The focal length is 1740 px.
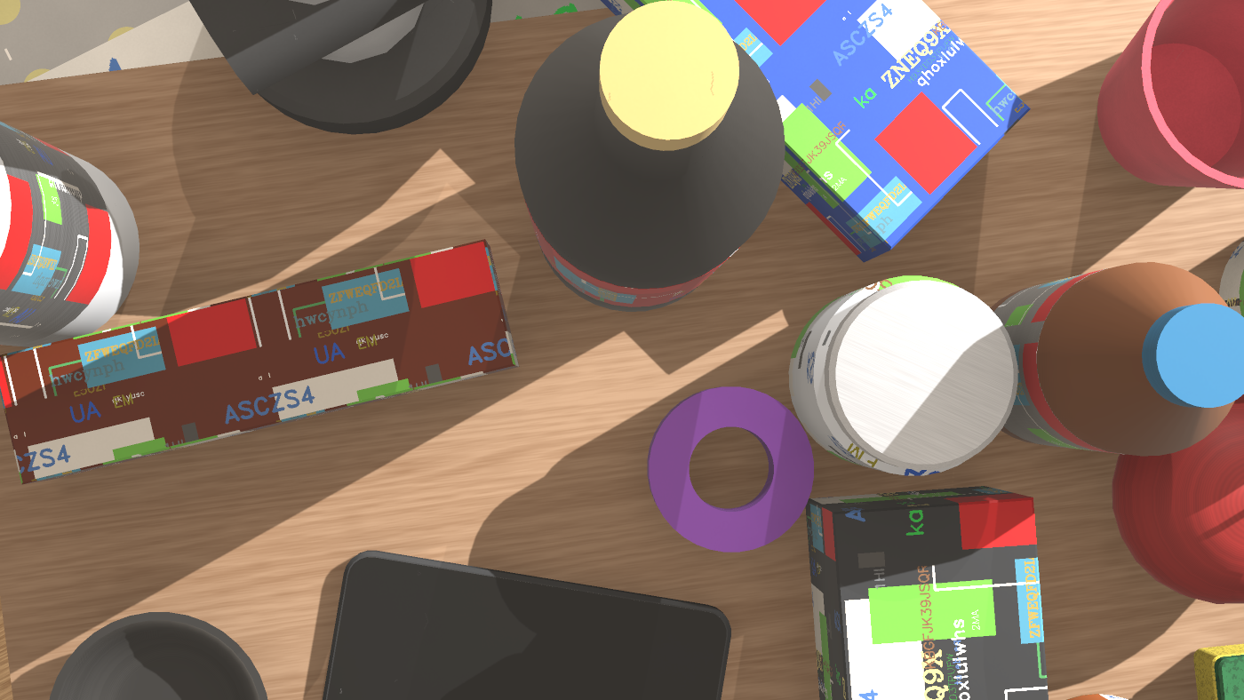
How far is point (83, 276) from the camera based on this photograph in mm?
607

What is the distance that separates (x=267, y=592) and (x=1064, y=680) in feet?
1.013

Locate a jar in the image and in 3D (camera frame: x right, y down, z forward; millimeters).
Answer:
[904, 376], at (93, 9, 576)

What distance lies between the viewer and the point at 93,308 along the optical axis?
0.640 m

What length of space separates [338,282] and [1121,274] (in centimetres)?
27.5

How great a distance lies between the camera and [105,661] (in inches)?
25.79

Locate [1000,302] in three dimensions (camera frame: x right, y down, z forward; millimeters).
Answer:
(145, -18, 669)

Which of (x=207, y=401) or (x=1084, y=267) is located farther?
(x=1084, y=267)

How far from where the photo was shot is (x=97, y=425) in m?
0.633

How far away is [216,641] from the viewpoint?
2.137 ft

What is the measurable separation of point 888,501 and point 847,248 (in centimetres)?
10.6

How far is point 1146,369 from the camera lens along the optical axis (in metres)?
0.509

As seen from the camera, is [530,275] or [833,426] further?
[530,275]

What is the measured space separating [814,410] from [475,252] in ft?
0.446

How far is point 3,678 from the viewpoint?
154.5 centimetres

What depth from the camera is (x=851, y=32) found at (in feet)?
2.021

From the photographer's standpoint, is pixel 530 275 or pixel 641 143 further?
pixel 530 275

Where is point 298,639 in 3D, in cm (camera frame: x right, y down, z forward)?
(-12.4, 11.1, 66.8)
